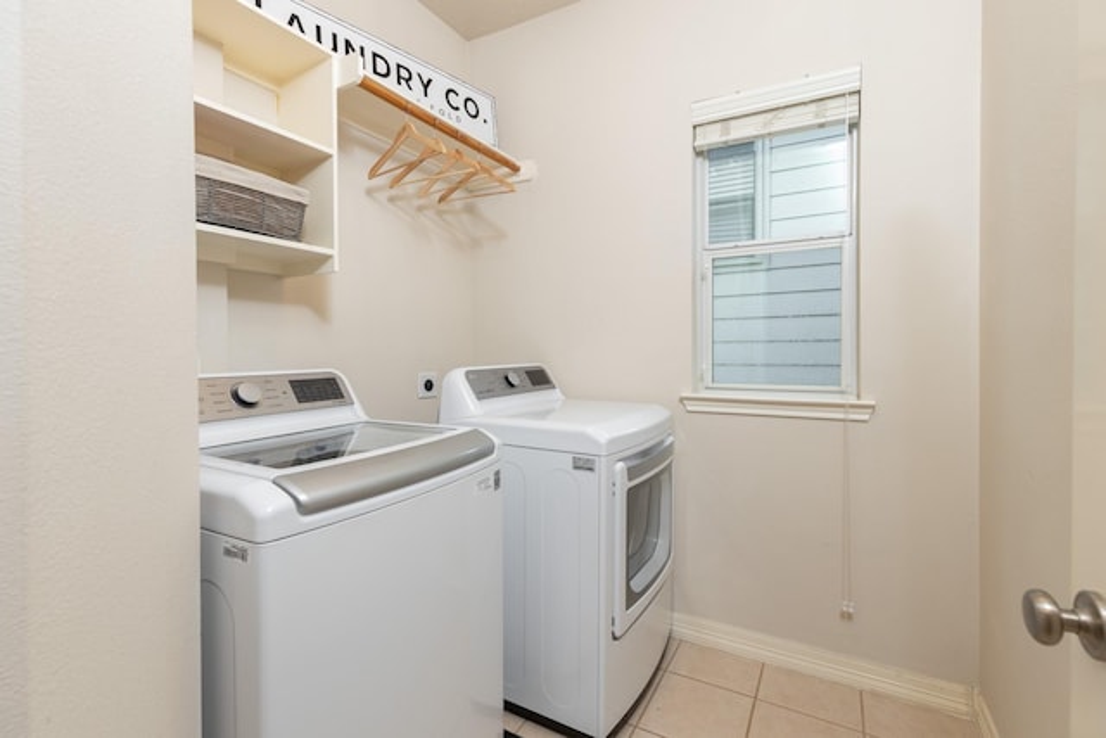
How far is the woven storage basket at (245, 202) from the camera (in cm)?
131.9
